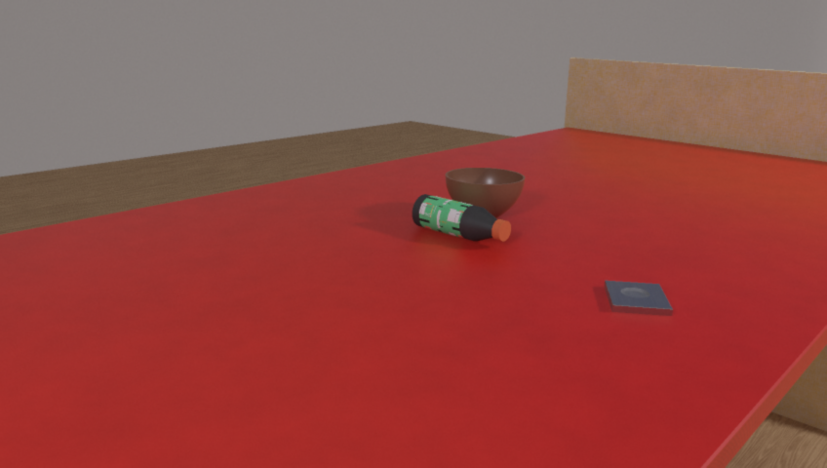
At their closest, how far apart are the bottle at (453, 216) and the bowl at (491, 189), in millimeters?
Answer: 30 mm.
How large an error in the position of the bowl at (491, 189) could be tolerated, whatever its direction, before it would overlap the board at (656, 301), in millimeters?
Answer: 277 mm.
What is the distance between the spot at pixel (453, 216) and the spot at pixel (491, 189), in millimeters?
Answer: 95 mm.
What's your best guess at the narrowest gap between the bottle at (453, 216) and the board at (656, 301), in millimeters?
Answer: 180 mm.
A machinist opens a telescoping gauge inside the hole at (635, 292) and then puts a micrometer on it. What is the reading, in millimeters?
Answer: 33 mm.
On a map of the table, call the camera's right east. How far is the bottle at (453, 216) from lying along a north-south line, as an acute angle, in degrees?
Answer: 48°.
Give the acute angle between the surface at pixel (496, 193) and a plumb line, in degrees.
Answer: 11°.
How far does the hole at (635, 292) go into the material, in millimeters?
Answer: 4 mm.
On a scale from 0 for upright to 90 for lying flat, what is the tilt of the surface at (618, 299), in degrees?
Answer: 89°.
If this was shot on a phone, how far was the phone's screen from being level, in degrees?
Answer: 73°.
